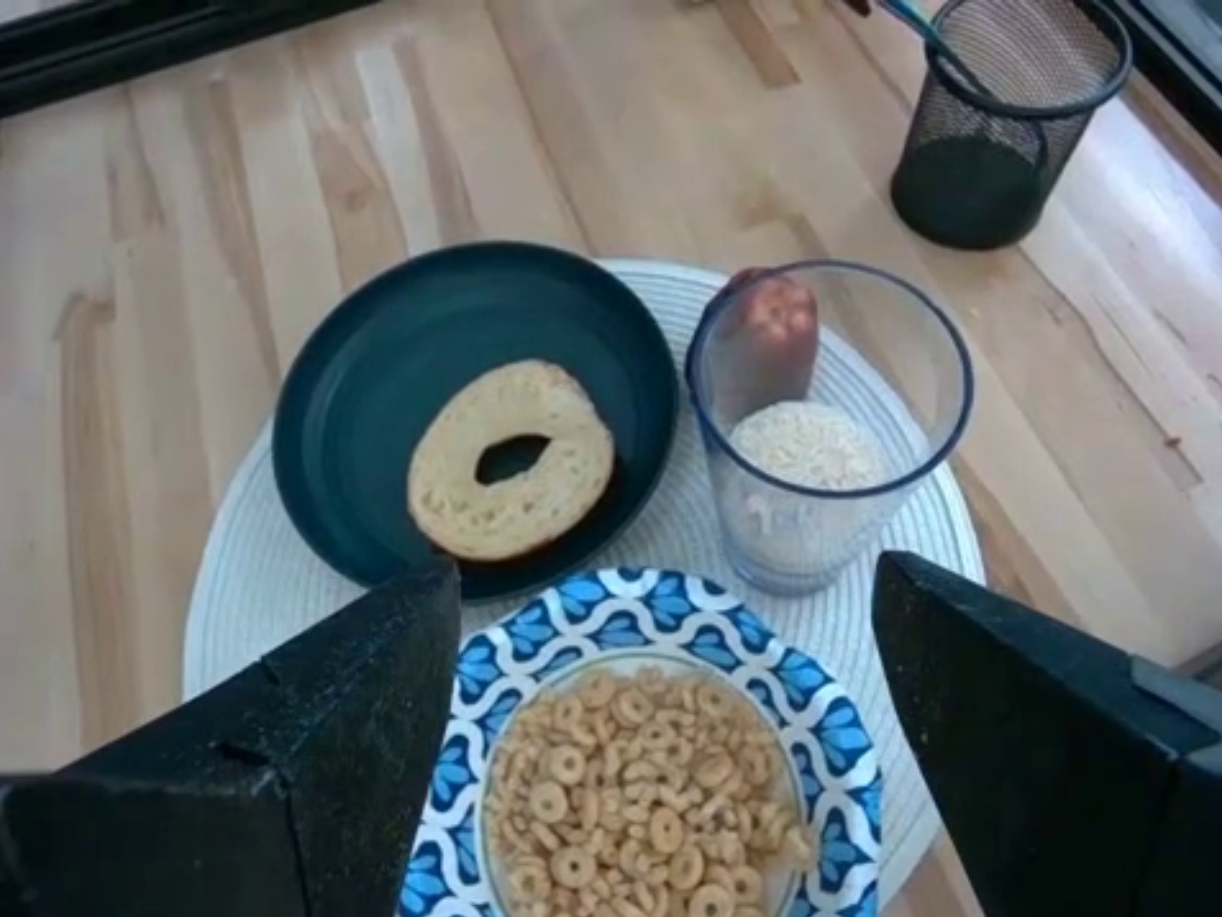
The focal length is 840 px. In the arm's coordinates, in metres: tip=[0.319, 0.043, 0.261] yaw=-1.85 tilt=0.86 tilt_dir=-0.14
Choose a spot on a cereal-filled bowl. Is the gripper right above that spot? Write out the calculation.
Cereal-filled bowl: pixel (654, 785)
Spot straight below the gripper: (744, 810)
Gap right in the picture ≈ -0.036 m
Gap up in the picture ≈ 0.008 m
Picture right, in the arm's axes = (cos(yaw), sin(yaw)) = (cos(-1.85), sin(-1.85)) = (-0.276, -0.961)
Picture up, in the arm's axes = (-sin(yaw), cos(yaw)) = (0.961, -0.276)
Move = gap right * picture right + gap up * picture up = -0.036 * (-0.276, -0.961) + 0.008 * (0.961, -0.276) = (0.018, 0.032) m
Goal = tip + move = (0.319, 0.043) + (0.018, 0.032) = (0.337, 0.075) m
Distance to move = sqrt(0.018^2 + 0.032^2) = 0.037 m
Lined up (within 0.02 m)? 0.037 >= 0.02, so no
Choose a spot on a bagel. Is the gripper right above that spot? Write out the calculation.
Bagel: pixel (485, 521)
Spot straight below the gripper: (744, 810)
Gap right in the picture ≈ -0.108 m
Gap up in the picture ≈ 0.121 m
Picture right, in the arm's axes = (cos(yaw), sin(yaw)) = (cos(-1.85), sin(-1.85)) = (-0.276, -0.961)
Picture up, in the arm's axes = (-sin(yaw), cos(yaw)) = (0.961, -0.276)
Move = gap right * picture right + gap up * picture up = -0.108 * (-0.276, -0.961) + 0.121 * (0.961, -0.276) = (0.146, 0.070) m
Goal = tip + move = (0.319, 0.043) + (0.146, 0.070) = (0.465, 0.113) m
Distance to move = sqrt(0.146^2 + 0.070^2) = 0.162 m
Lined up (within 0.02 m)? 0.162 >= 0.02, so no
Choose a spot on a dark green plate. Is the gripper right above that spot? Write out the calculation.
Dark green plate: pixel (485, 306)
Spot straight below the gripper: (744, 810)
Gap right in the picture ≈ -0.121 m
Gap up in the picture ≈ 0.247 m
Picture right, in the arm's axes = (cos(yaw), sin(yaw)) = (cos(-1.85), sin(-1.85)) = (-0.276, -0.961)
Picture up, in the arm's axes = (-sin(yaw), cos(yaw)) = (0.961, -0.276)
Move = gap right * picture right + gap up * picture up = -0.121 * (-0.276, -0.961) + 0.247 * (0.961, -0.276) = (0.271, 0.048) m
Goal = tip + move = (0.319, 0.043) + (0.271, 0.048) = (0.590, 0.091) m
Distance to move = sqrt(0.271^2 + 0.048^2) = 0.275 m
Lined up (within 0.02 m)? 0.275 >= 0.02, so no
